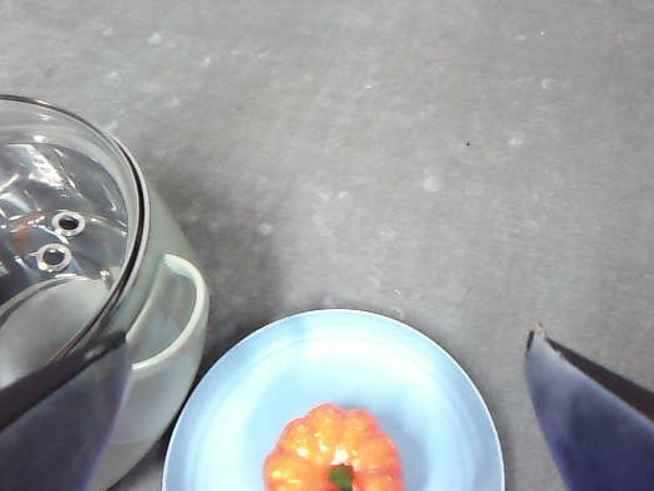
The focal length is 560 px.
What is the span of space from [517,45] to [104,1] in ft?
1.58

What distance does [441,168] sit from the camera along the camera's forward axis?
1.590ft

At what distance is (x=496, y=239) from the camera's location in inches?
17.28

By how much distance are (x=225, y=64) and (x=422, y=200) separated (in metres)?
0.27

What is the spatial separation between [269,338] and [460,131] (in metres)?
0.26

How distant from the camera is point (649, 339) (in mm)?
382

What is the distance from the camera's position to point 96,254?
423 millimetres

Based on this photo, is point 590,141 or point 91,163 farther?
point 590,141

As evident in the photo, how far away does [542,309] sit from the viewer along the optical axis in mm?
402

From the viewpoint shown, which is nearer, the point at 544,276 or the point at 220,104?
the point at 544,276

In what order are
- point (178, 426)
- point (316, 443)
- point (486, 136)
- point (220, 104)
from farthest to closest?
point (220, 104)
point (486, 136)
point (178, 426)
point (316, 443)

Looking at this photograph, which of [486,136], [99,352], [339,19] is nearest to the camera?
[99,352]

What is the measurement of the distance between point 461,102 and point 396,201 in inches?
5.21

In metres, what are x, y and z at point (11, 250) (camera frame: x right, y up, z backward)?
(-0.228, -0.004, -0.413)

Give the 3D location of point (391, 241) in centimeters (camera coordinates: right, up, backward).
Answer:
(5.1, 0.3, -44.8)

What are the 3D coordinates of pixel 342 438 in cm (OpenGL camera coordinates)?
(0.8, -10.5, -31.0)

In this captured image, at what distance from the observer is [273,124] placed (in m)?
0.54

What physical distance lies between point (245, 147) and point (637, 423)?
0.47 meters

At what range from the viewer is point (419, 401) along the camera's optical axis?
1.215 ft

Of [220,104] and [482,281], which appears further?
[220,104]

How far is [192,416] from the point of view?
36.4 cm

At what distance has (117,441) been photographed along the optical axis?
1.034 feet

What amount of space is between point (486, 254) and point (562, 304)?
0.212ft
